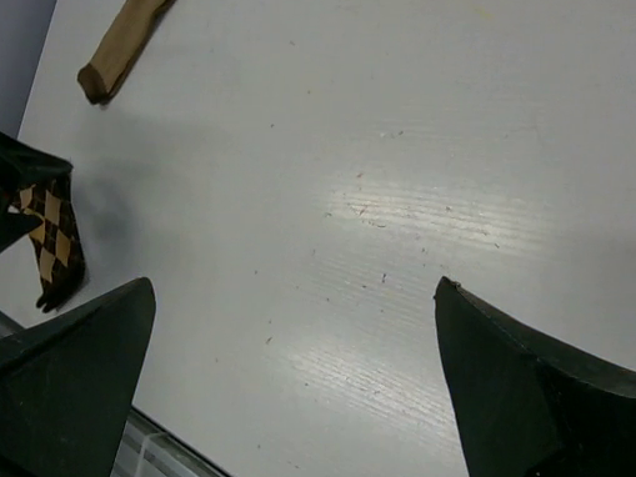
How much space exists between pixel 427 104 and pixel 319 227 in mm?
119

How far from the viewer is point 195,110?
1.590 ft

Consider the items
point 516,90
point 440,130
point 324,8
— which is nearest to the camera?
point 516,90

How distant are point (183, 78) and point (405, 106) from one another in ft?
0.873

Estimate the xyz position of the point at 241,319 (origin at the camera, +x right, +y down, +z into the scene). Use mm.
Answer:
(-63, 66, 405)

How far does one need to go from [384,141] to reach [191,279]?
8.45 inches

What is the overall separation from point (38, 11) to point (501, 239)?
2.578 ft

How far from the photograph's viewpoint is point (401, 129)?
350mm

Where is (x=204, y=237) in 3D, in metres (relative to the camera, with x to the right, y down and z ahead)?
(-0.104, -0.001, 0.447)

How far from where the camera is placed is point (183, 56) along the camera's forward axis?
513mm

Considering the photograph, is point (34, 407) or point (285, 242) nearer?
point (34, 407)

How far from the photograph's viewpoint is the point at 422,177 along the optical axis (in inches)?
13.13

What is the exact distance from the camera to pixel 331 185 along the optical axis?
37.6cm

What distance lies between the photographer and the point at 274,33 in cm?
44.0

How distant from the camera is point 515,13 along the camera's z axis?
12.41 inches

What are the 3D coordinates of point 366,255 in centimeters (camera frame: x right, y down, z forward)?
(3.4, 1.2, 34.8)

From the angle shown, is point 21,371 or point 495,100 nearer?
point 21,371

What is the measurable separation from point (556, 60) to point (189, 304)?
34.3 cm

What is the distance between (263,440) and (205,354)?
0.091 m

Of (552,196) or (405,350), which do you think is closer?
(552,196)

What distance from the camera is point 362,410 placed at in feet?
1.084

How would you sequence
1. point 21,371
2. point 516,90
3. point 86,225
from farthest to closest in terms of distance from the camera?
point 86,225 > point 516,90 > point 21,371

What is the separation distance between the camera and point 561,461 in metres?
0.074
